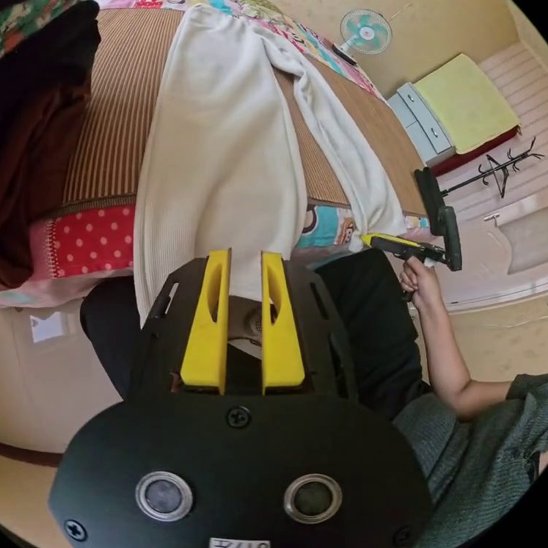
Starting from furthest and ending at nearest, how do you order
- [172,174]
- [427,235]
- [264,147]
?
[427,235] > [264,147] > [172,174]

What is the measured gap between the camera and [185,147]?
271 millimetres

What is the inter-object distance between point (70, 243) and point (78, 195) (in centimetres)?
7.2

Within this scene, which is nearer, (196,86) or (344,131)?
(196,86)

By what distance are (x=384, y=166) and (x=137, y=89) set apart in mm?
920

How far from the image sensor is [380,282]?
2.101 ft

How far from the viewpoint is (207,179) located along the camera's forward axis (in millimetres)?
286

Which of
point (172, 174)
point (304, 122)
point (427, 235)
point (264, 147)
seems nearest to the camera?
point (172, 174)

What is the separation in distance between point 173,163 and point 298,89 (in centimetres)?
53.2

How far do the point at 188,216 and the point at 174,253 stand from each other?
57 mm

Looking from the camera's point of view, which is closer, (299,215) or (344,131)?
(299,215)

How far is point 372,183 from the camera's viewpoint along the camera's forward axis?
557mm

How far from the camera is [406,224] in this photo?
75.8 centimetres

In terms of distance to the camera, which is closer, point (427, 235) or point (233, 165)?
point (233, 165)

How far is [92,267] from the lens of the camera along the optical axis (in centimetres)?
22.2

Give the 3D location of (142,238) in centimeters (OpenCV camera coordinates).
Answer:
(-15.8, -4.2, 21.5)

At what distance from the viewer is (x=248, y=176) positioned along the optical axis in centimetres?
32.8

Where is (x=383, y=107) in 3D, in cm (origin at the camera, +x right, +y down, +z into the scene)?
(86.7, -120.0, 111.7)

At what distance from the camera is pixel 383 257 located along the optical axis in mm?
712

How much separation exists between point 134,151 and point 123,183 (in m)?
0.07

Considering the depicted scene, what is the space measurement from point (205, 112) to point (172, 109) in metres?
0.06

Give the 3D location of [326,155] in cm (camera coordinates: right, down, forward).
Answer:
(14.4, -30.5, 48.0)

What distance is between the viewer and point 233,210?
311 mm
